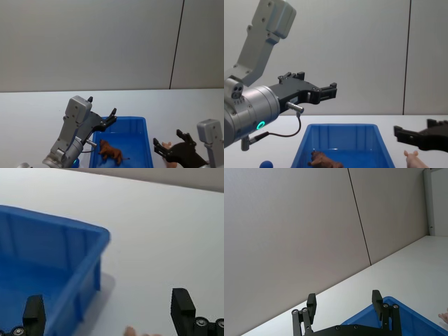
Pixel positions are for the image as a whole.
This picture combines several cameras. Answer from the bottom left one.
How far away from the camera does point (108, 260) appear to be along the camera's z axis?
387 mm

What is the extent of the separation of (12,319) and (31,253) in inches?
3.42

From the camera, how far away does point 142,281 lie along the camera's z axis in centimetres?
36.1

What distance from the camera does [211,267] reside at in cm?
38.2

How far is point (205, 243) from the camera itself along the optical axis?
0.419 m

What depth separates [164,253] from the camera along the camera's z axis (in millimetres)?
401

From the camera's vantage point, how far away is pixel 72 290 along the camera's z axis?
0.255 metres

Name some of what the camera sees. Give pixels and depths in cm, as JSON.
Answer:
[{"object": "blue box", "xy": [47, 220], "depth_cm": 32.9}]

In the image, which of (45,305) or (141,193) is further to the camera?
(141,193)

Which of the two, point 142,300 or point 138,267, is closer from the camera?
point 142,300

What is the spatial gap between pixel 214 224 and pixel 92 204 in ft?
0.625

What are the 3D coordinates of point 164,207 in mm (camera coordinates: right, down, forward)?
(85, -72, 488)

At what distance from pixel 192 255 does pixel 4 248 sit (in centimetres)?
23.8

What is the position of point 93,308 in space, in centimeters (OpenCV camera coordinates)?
(-2.0, 5.9, 32.7)

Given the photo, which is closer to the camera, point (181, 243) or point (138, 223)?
point (181, 243)

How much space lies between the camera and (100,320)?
31.6 centimetres

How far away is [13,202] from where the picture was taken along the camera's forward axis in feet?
1.616

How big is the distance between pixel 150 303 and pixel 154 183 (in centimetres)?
28.0
